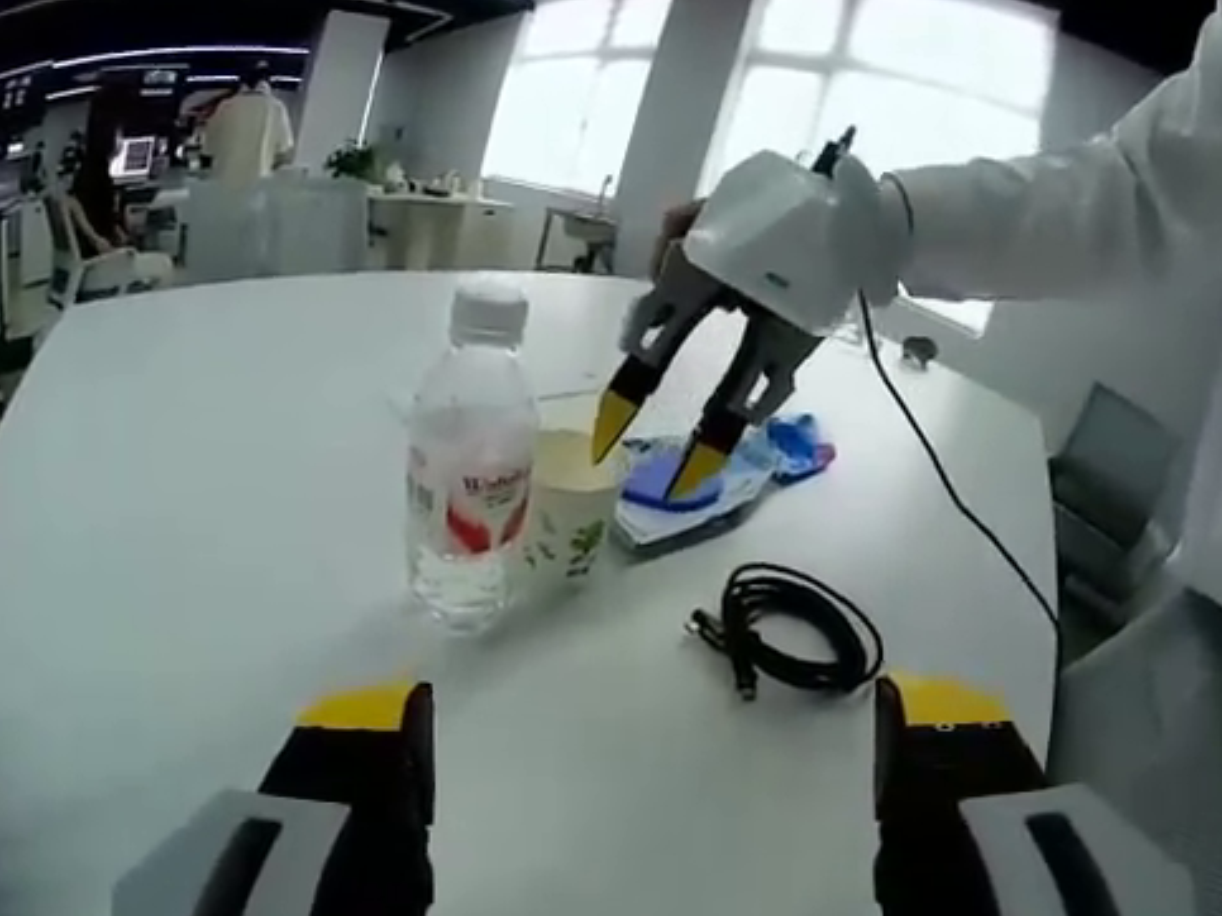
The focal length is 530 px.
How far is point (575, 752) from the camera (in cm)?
21.9
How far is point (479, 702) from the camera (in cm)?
22.9
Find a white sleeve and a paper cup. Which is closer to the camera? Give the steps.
White sleeve: pixel (998, 236), depth ≈ 23.2 cm
Paper cup: pixel (575, 494), depth ≈ 27.3 cm
Depths: 23.2 < 27.3
Answer: white sleeve
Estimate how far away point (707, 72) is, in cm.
260.7
